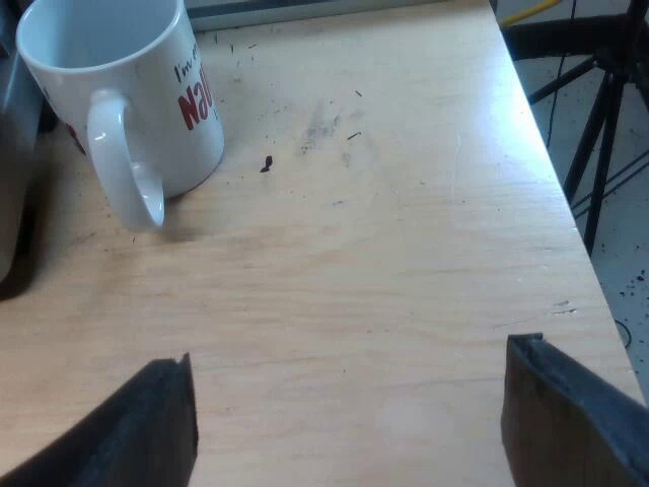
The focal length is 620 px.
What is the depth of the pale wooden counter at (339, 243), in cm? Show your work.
Real size ≈ 29.5 cm
Edge pixels: (34, 243), (581, 243)
Size in the image = 581 − 34 = 547 px
Distance from the camera = focal length × real size ÷ size in the image = 620 × 29.5 ÷ 547 = 33.4 cm
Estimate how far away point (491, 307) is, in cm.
30.4
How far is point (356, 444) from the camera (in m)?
0.27
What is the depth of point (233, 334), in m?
0.31
